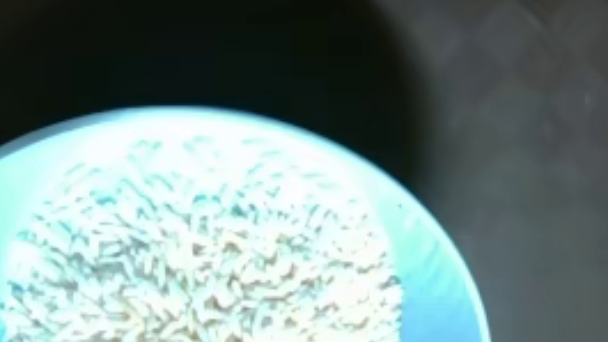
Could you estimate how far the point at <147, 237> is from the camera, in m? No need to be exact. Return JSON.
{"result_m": 0.17}
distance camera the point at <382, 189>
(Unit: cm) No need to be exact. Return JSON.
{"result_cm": 13}
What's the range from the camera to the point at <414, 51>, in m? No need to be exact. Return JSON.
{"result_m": 0.17}
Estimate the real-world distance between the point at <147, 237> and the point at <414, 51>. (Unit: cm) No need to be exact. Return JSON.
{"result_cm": 7}
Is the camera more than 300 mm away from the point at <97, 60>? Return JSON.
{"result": false}
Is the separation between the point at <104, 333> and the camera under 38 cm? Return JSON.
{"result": true}
